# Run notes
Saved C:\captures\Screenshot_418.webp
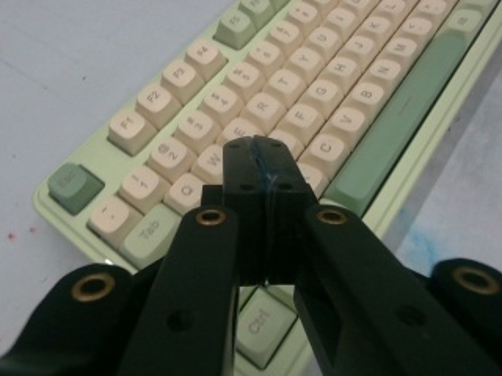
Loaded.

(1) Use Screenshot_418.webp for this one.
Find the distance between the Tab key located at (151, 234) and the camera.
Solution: 14 centimeters
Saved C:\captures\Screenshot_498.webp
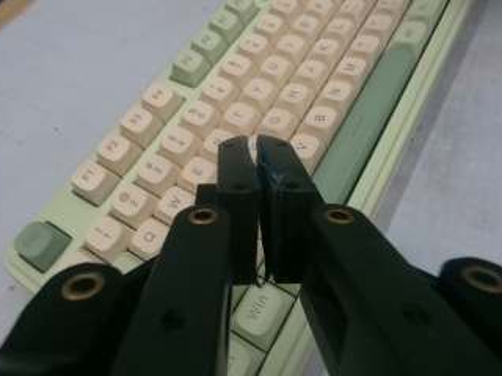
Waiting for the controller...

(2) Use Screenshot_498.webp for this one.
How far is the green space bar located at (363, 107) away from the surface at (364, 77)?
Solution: 2 centimeters
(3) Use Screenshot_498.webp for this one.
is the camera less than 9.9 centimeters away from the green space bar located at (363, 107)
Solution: no
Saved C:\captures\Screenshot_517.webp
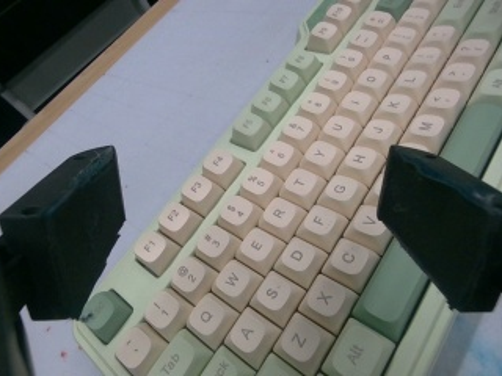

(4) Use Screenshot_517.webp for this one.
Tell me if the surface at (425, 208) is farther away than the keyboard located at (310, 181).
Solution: no
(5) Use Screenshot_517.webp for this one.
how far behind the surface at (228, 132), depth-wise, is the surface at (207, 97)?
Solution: 8 centimeters
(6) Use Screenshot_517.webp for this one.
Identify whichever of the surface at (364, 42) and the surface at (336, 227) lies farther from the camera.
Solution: the surface at (364, 42)
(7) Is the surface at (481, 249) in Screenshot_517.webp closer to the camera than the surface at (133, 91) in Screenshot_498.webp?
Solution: yes
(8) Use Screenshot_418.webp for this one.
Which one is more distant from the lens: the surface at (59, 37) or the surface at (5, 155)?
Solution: the surface at (59, 37)
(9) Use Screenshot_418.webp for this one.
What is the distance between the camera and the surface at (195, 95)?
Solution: 18 centimeters
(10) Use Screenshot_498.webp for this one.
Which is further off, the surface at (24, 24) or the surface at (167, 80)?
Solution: the surface at (24, 24)
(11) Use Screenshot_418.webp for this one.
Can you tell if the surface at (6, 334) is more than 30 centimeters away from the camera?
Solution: no
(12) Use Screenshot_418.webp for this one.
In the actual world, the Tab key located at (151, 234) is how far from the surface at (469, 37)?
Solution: 19 centimeters
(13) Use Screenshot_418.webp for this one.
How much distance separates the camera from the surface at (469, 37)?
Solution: 19 centimeters
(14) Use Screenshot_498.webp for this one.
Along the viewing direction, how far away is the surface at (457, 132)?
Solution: 18 centimeters
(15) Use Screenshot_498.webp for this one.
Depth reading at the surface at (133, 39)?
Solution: 28 centimeters
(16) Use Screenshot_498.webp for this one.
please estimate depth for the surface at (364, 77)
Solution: 18 centimeters
